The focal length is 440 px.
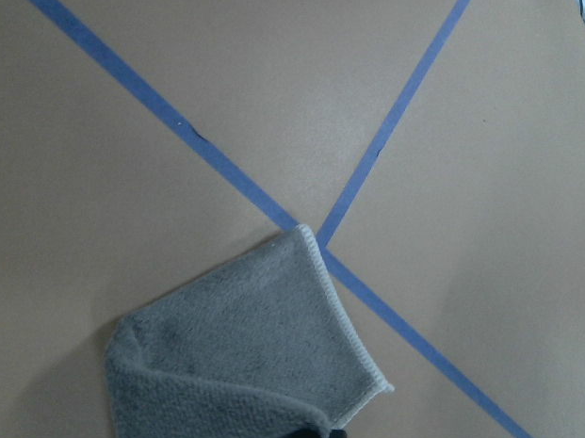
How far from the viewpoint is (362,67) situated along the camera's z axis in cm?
29.9

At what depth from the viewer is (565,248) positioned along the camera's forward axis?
40.6cm

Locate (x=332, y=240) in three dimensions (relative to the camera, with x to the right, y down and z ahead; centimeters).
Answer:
(2.5, 1.4, 27.5)

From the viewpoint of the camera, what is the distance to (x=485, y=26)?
37.2cm

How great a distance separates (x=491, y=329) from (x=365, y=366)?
134 mm

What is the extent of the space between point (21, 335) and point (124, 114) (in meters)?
0.112

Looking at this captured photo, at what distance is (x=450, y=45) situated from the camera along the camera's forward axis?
34.8cm

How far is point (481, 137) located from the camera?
35.8 centimetres

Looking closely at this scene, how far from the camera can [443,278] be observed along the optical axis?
0.322 meters

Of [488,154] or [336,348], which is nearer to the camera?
[336,348]

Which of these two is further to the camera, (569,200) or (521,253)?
(569,200)

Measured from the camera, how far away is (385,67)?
1.018ft

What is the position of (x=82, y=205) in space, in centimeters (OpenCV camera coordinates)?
(-9.9, -0.6, 20.5)

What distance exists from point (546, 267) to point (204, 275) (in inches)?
12.41

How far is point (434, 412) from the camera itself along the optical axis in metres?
0.307

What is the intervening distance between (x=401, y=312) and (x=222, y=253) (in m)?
0.136

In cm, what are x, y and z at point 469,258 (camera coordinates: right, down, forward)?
(13.7, 3.1, 33.8)

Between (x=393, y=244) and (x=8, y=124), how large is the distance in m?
0.230

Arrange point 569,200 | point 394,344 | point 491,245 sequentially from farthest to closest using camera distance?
point 569,200 → point 491,245 → point 394,344

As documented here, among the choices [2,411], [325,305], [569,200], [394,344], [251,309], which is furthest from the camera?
[569,200]

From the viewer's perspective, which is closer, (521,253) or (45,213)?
(45,213)

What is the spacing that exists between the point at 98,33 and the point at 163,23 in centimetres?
3.4

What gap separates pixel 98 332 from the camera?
204 millimetres
